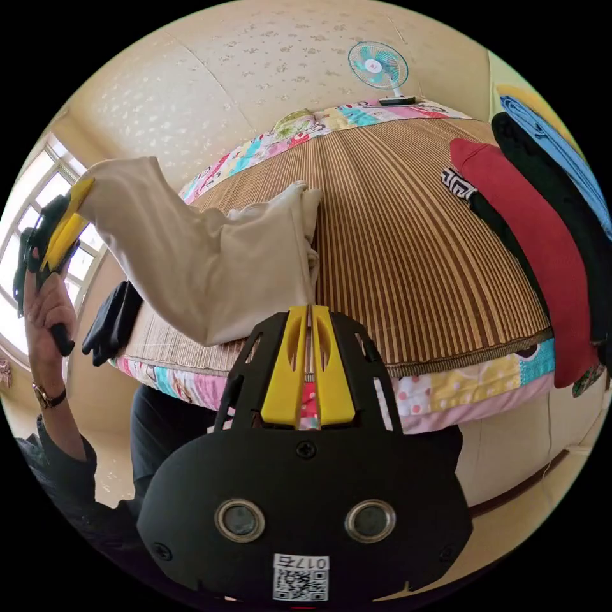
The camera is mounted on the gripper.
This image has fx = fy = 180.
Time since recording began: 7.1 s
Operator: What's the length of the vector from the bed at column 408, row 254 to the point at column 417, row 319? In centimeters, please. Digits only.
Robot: 8.5
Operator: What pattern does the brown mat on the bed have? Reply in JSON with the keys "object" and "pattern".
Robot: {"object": "brown mat", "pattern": "striped"}
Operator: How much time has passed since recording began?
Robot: 7.1 seconds have passed since recording began.
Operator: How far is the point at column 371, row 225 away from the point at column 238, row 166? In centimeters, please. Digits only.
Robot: 91.2
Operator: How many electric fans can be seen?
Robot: There is one electric fan.
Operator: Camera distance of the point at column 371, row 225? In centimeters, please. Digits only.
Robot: 22.8
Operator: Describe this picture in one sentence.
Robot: A person using hand-held grippers with yellow jaws holds up a cream-coloured garment over a bed covered with a striped brown mat, with more folded cloth items on the right and a fan in the background.
